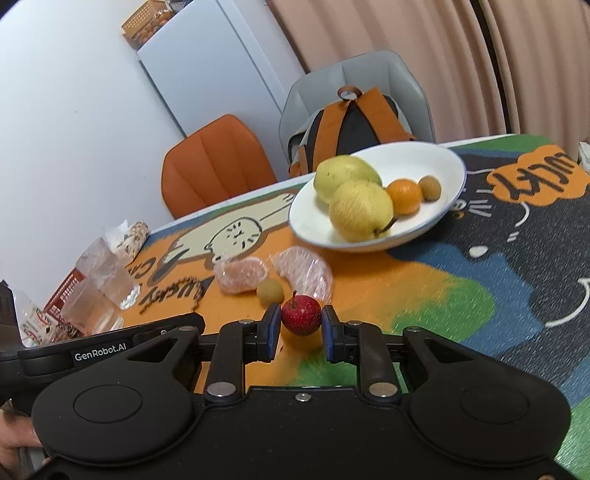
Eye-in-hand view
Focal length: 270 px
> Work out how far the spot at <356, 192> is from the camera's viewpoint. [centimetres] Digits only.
23.9
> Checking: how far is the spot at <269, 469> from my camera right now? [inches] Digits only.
1.4
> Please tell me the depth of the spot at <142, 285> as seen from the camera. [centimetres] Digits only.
46.3
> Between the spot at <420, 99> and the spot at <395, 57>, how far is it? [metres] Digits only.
0.159
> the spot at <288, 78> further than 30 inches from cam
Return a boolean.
true
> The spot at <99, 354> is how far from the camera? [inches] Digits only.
4.2
